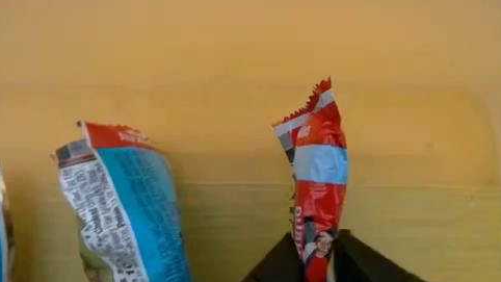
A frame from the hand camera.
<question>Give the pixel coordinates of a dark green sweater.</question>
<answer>not found</answer>
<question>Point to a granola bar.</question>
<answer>(318, 179)</answer>
